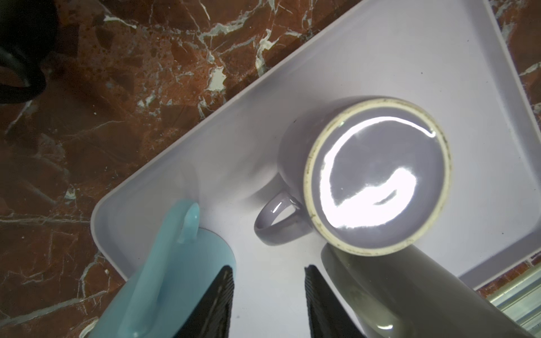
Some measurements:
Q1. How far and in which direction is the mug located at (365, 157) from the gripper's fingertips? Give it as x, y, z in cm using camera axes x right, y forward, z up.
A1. (4.6, -0.4, 5.6)

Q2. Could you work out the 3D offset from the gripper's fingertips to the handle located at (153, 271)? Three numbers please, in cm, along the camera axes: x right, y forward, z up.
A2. (-6.6, 1.5, -0.5)

